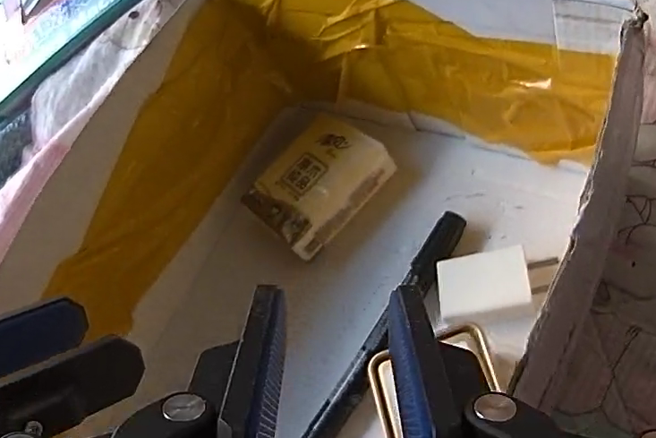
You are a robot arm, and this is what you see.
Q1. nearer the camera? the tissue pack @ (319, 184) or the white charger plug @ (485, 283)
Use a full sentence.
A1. Of the white charger plug @ (485, 283) and the tissue pack @ (319, 184), the one nearer the lens is the white charger plug.

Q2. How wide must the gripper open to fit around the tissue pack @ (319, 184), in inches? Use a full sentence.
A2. To fit around the tissue pack @ (319, 184), the fingers should spread 2.9 inches.

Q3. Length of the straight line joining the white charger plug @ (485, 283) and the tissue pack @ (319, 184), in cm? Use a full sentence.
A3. The vector from the white charger plug @ (485, 283) to the tissue pack @ (319, 184) has a length of 10.6 centimetres.

